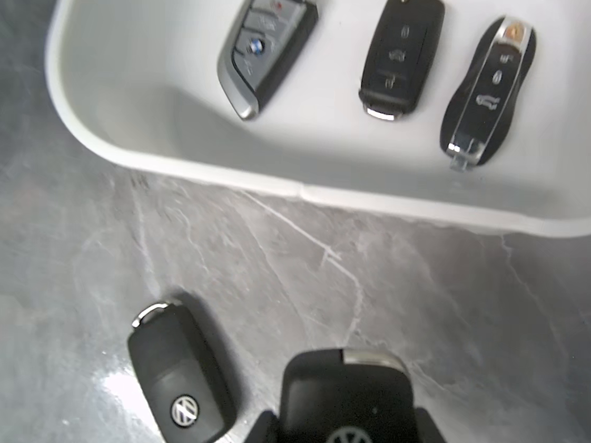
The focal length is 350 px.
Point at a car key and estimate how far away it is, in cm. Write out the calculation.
Location: (480, 109)
Edges: (462, 82), (514, 108)
Span in the image = sqrt((514 - 462)^2 + (108 - 82)^2) = 58 px
True span: about 2.8 cm
Depth = focal length * true span / span in the image = 350 * 2.8 / 58 = 16.9 cm
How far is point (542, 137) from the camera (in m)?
0.190
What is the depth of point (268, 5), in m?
0.196
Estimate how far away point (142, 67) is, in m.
0.191
